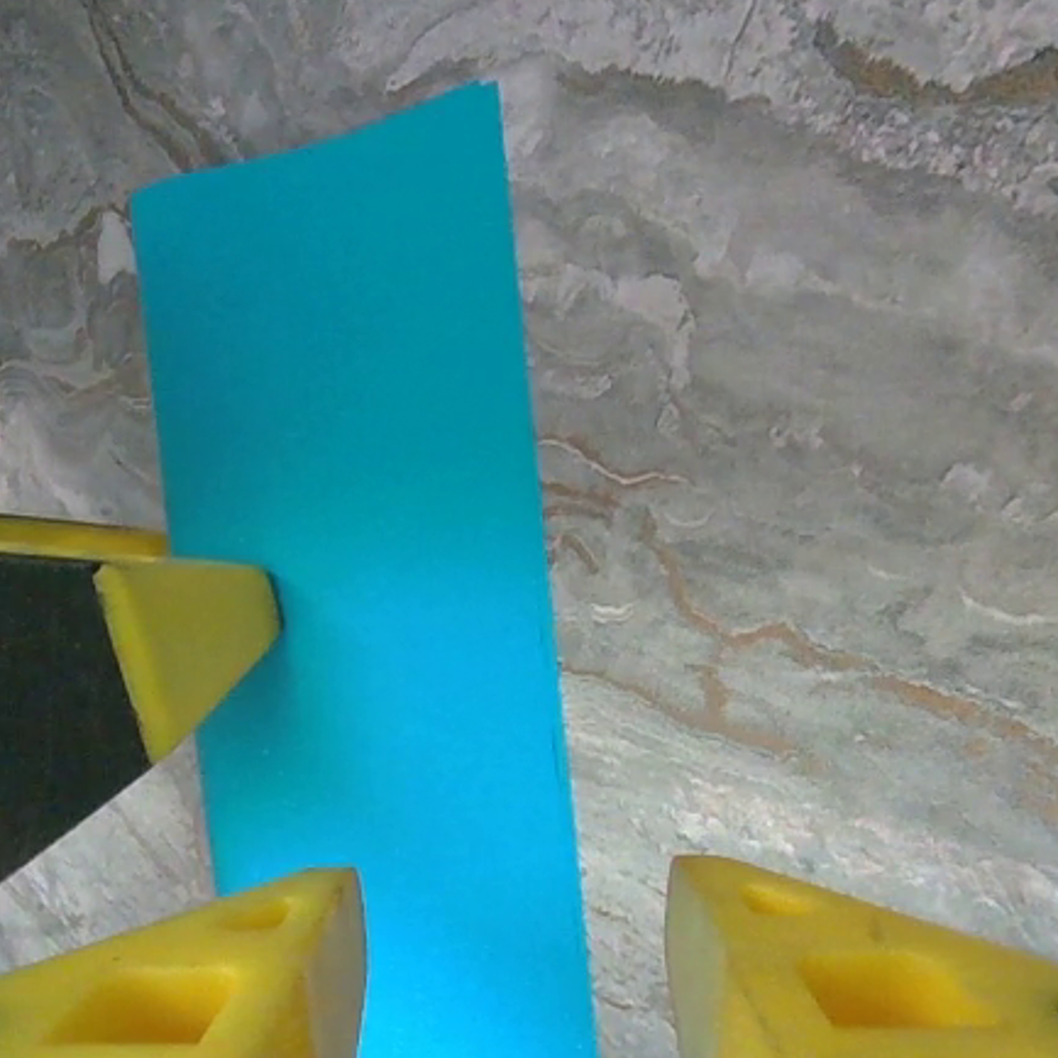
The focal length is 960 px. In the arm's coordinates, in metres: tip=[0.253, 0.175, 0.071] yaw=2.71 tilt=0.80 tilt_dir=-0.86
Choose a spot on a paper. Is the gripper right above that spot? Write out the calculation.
Paper: at (333, 287)
Going straight down, the gripper lands at: (796, 749)
Offset right in the picture ~ -0.091 m
Offset up in the picture ~ 0.073 m
Picture right, in the arm's axes = (cos(yaw), sin(yaw)) = (cos(2.71), sin(2.71)) = (-0.908, 0.418)
Picture up, in the arm's axes = (-sin(yaw), cos(yaw)) = (-0.418, -0.908)
Move = offset right * picture right + offset up * picture up = -0.091 * (-0.908, 0.418) + 0.073 * (-0.418, -0.908) = (0.052, -0.104) m
Target = tip + move = (0.253, 0.175) + (0.052, -0.104) = (0.305, 0.071) m
Distance to move = sqrt(0.052**2 + (-0.104)**2) = 0.116 m
Lined up (within 0.02 m)? 0.116 >= 0.02, so no
